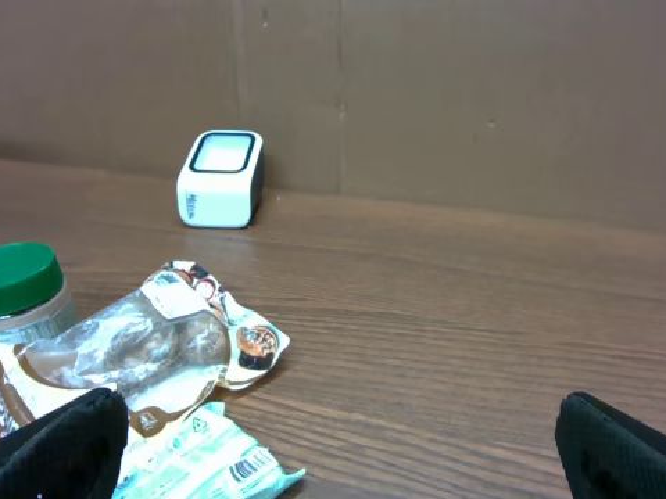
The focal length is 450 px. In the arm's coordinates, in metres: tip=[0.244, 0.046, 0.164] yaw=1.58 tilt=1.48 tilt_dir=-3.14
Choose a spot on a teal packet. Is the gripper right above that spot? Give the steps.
Teal packet: pixel (207, 462)
Going straight down, the gripper lands: below the image
Gap right in the image ≈ -0.073 m
Gap up in the image ≈ 0.088 m
Image right, in the arm's axes = (cos(yaw), sin(yaw)) = (cos(1.58), sin(1.58)) = (-0.009, 1.000)
Image up, in the arm's axes = (-sin(yaw), cos(yaw)) = (-1.000, -0.009)
Move = gap right × image right + gap up × image up = -0.073 × (-0.009, 1.000) + 0.088 × (-1.000, -0.009) = (-0.087, -0.074) m
New position = tip + move = (0.244, 0.046) + (-0.087, -0.074) = (0.157, -0.028) m
Length of the move = √((-0.087)² + (-0.074)²) = 0.114 m
Lined up (within 0.02 m)? 0.114 ≥ 0.02, so no
